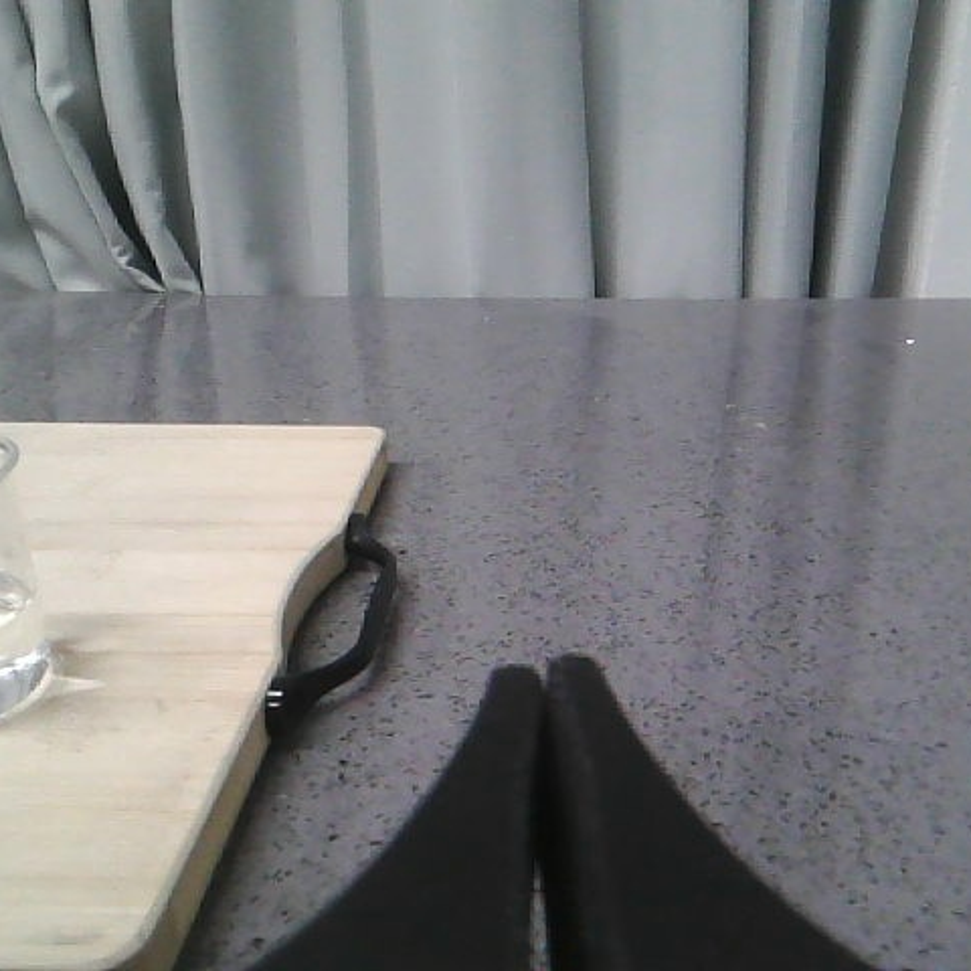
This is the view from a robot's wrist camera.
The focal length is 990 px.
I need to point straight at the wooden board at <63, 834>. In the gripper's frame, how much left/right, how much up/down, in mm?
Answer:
Left 103 mm, down 76 mm.
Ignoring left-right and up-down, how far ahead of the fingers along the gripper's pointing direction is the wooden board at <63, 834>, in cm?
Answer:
7.3 cm.
